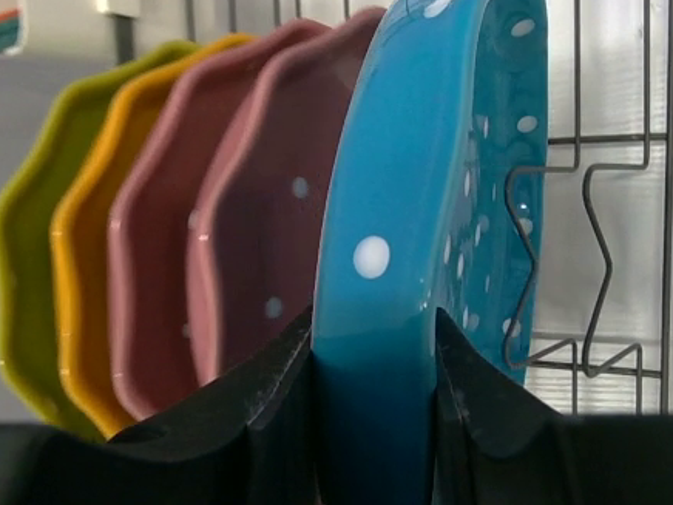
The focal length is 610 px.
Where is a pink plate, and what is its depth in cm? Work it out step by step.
Position in the image: (153, 204)
Edge pixels: (124, 374), (247, 45)
Span in the image = sqrt((247 - 124)**2 + (374 - 45)**2) = 351 px
Real span ~ 11.1 cm
Distance from the camera = focal length * real span / span in the image = 610 * 11.1 / 351 = 19.3 cm
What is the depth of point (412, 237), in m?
0.097
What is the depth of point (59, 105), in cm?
21.3
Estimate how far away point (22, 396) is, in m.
0.208
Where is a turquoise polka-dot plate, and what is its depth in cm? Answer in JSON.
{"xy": [448, 107], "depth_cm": 10.2}
